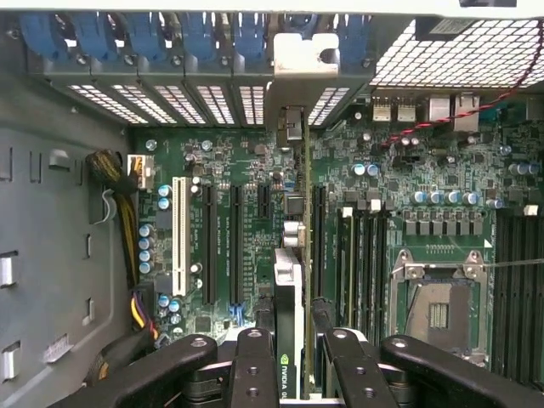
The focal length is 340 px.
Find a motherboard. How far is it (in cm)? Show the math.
Pixel: (409, 244)
Edge pixels: (140, 228), (511, 241)
Span in pixels = √((511 - 140)² + (241 - 228)²) = 371 px
Physical span ≈ 28.3 cm
Depth = focal length × physical span / span in pixels = 340 × 28.3 / 371 = 25.9 cm
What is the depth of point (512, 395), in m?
0.075
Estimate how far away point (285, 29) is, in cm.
13.7
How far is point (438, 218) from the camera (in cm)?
25.6
